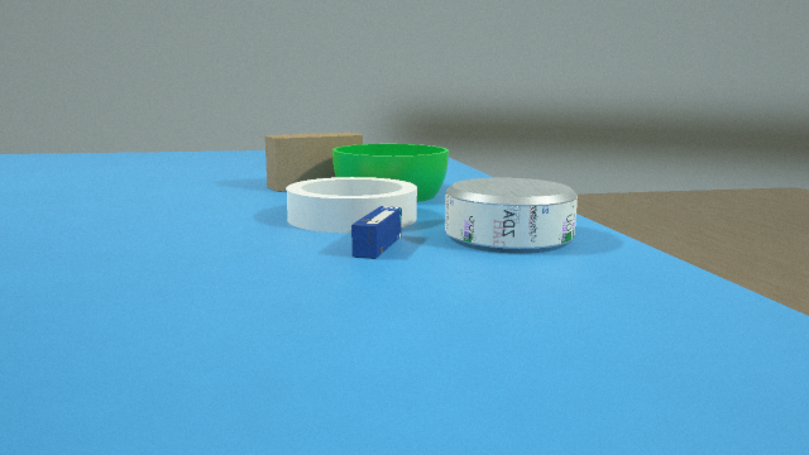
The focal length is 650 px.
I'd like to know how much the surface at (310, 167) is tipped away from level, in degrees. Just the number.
90
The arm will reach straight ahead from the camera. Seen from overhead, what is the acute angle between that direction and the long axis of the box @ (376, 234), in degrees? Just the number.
15
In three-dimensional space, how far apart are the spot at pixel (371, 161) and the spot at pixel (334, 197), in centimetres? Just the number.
10.0
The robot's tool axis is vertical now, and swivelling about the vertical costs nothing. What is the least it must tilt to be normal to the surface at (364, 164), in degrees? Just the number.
88
